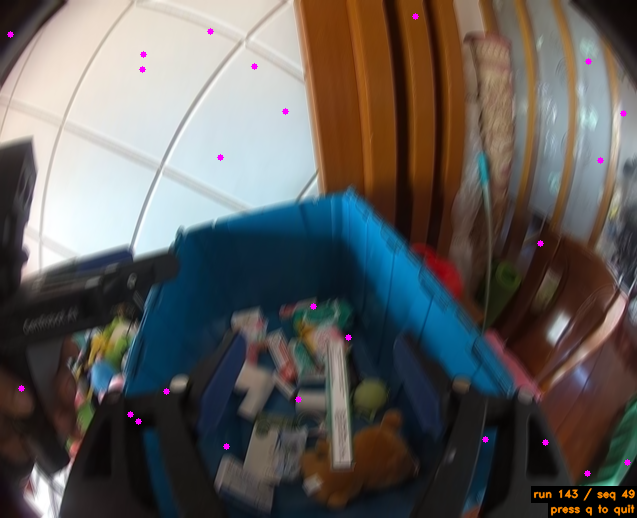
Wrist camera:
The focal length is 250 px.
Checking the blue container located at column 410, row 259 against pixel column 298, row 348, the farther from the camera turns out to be pixel column 298, row 348.
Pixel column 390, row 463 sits 278 millimeters from the camera.
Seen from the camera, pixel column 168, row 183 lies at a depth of 582 millimeters.
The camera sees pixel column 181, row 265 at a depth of 438 millimeters.
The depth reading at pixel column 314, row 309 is 627 millimeters.
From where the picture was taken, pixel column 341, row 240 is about 589 millimeters away.
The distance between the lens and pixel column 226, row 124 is 548 millimeters.
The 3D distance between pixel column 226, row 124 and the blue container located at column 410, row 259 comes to 585 millimeters.
